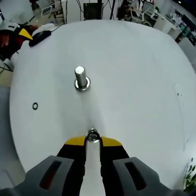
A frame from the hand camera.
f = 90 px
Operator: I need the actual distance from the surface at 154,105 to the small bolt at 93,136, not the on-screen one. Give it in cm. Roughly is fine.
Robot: 19 cm
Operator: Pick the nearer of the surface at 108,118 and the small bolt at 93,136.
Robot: The small bolt at 93,136
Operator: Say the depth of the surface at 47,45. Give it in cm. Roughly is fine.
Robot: 24 cm
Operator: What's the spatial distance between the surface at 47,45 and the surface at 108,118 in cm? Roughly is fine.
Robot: 32 cm
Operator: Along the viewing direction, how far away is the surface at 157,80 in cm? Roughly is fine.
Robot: 23 cm
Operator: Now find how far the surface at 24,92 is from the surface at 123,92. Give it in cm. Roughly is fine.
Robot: 27 cm
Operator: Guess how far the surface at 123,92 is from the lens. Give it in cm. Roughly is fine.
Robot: 21 cm
